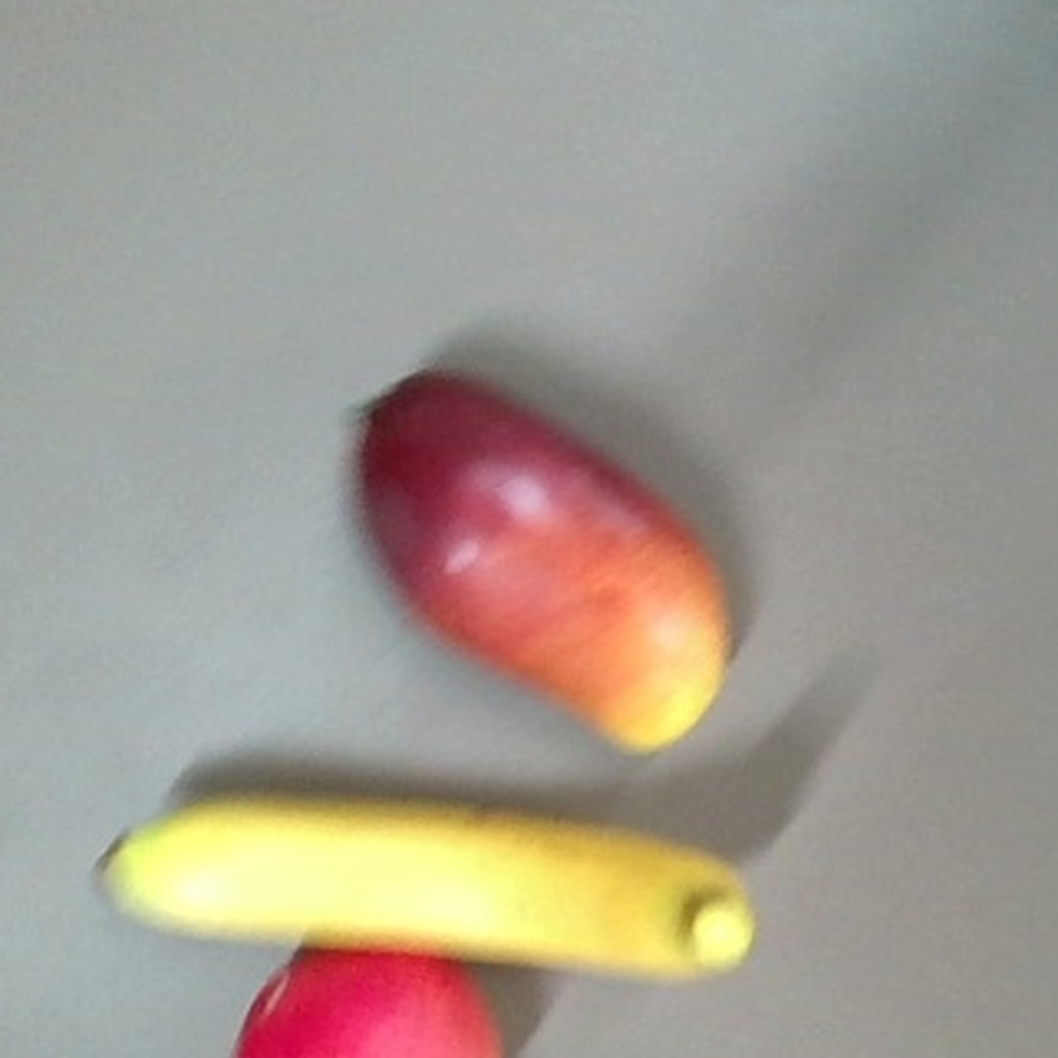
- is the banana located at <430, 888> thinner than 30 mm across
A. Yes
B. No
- B
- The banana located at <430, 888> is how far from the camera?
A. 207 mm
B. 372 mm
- B
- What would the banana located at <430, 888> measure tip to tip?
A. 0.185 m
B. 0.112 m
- A
